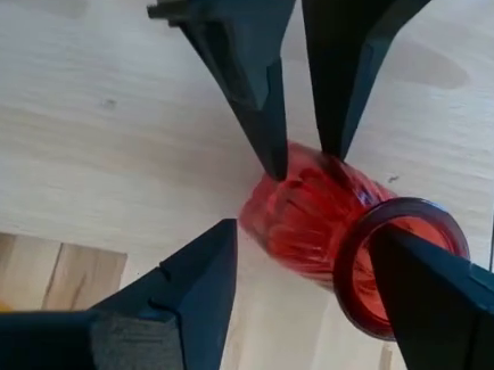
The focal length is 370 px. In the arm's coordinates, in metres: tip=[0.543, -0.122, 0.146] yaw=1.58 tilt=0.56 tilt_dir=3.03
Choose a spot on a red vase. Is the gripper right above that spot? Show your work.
Red vase: pixel (313, 215)
Spot straight below the gripper: (293, 236)
Offset right in the picture ≈ 0.008 m
Offset up in the picture ≈ 0.008 m
Picture right, in the arm's axes = (cos(yaw), sin(yaw)) = (cos(1.58), sin(1.58)) = (-0.009, 1.000)
Picture up, in the arm's axes = (-sin(yaw), cos(yaw)) = (-1.000, -0.009)
Move = offset right × picture right + offset up × picture up = 0.008 × (-0.009, 1.000) + 0.008 × (-1.000, -0.009) = (-0.008, 0.008) m
Target = tip + move = (0.543, -0.122) + (-0.008, 0.008) = (0.535, -0.114) m
Distance to move = √((-0.008)² + 0.008²) = 0.011 m
Lined up (within 0.02 m)? 0.011 < 0.02, so yes
